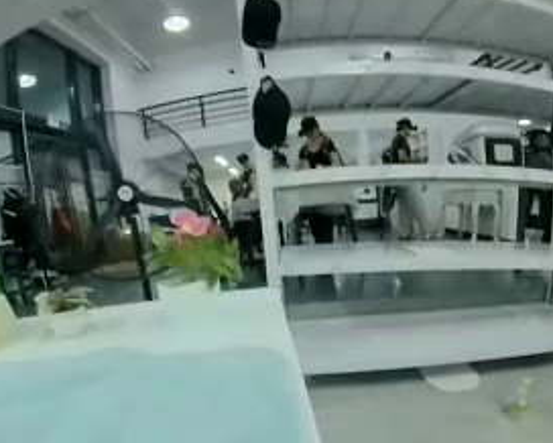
range to pixel column 320, row 362 (metres) = 1.30
line length pixel column 377, row 344 to pixel column 35, row 149 (metres) = 5.40
pixel column 460, row 252 compared to pixel column 35, row 149, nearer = pixel column 460, row 252
pixel column 377, row 344 depth from viewpoint (metres) = 1.44
depth reading for pixel column 222, row 78 (metres) = 7.31
pixel column 98, row 76 z distance from camera (metres) = 6.48
pixel column 41, row 423 depth value (metres) = 0.18
